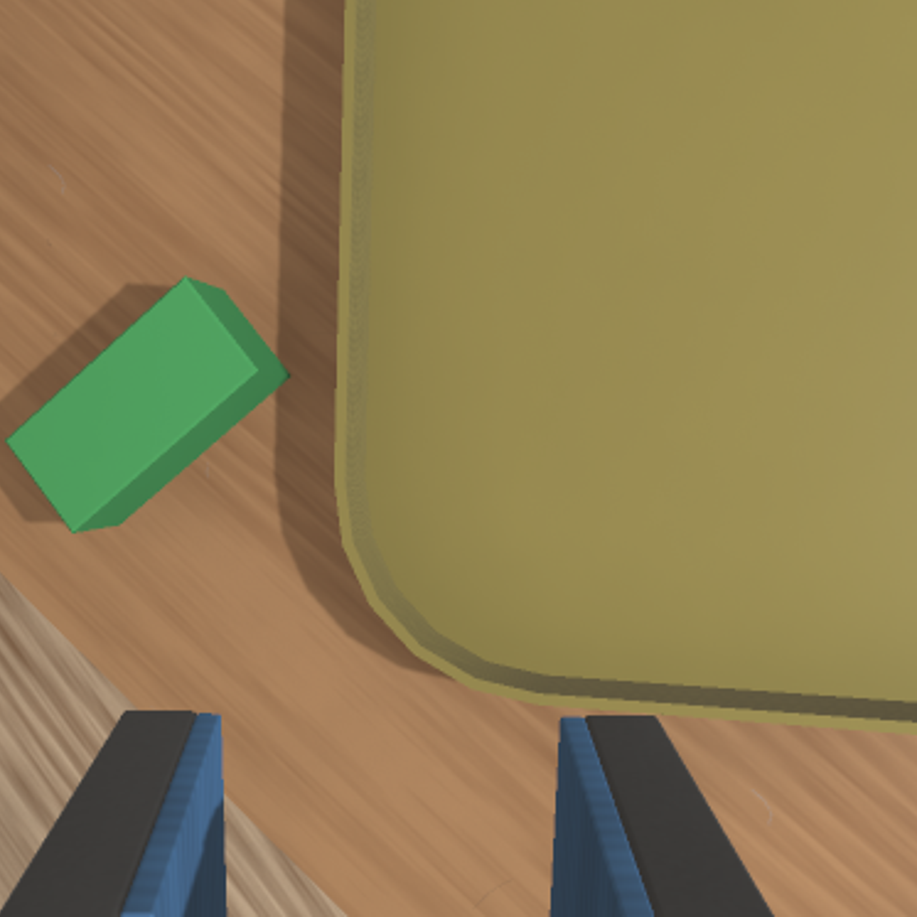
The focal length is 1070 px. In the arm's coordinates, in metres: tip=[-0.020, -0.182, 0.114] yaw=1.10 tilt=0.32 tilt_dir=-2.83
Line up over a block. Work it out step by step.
Block: at (146, 406)
Spot straight below the gripper: (559, 563)
Error right in the picture: about -0.117 m
Error up in the picture: about 0.044 m
Picture right, in the arm's axes = (cos(yaw), sin(yaw)) = (cos(1.10), sin(1.10)) = (0.454, 0.891)
Picture up, in the arm's axes = (-sin(yaw), cos(yaw)) = (-0.891, 0.454)
Move = error right * picture right + error up * picture up = -0.117 * (0.454, 0.891) + 0.044 * (-0.891, 0.454) = (-0.092, -0.084) m
Target = tip + move = (-0.020, -0.182) + (-0.092, -0.084) = (-0.112, -0.266) m
Length of the move = sqrt((-0.092)^2 + (-0.084)^2) = 0.125 m
Lined up before moving (within 0.02 m)? 0.125 >= 0.02, so no
